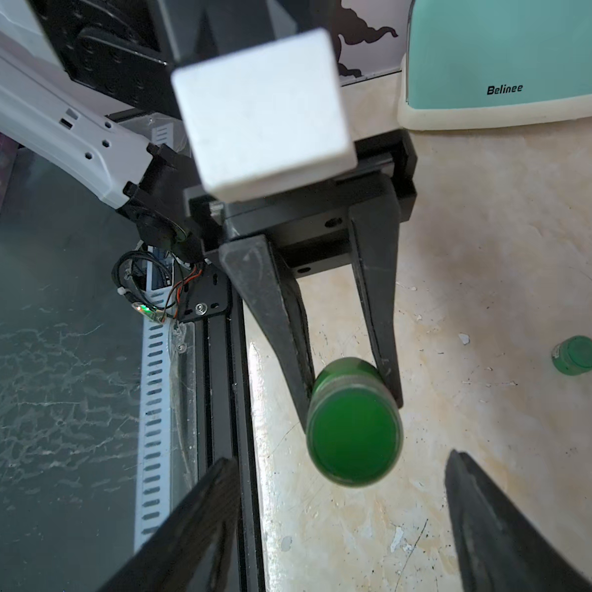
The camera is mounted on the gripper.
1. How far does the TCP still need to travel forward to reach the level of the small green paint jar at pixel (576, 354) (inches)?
Approximately 8.3 inches.
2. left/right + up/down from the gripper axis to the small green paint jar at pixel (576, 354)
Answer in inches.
Right: 9.4 inches / down: 4.8 inches.
